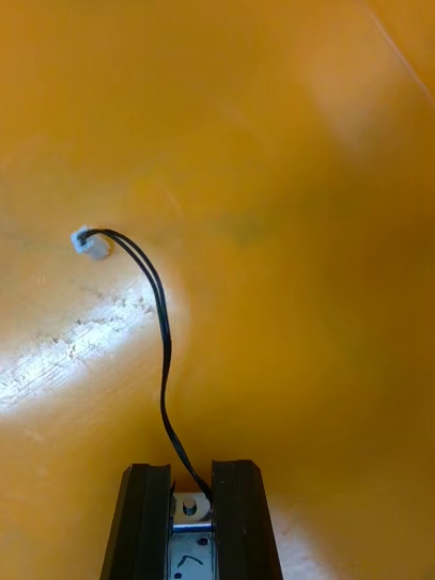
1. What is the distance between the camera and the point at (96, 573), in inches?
About 4.2 in from the camera.
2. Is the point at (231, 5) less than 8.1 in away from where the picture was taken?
yes
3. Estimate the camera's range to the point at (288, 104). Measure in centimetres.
Approximately 10.0 cm.
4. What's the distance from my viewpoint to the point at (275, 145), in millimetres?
Depth: 100 mm.
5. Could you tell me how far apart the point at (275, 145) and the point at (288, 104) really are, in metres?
Roughly 0.010 m.
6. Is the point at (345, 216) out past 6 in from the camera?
no
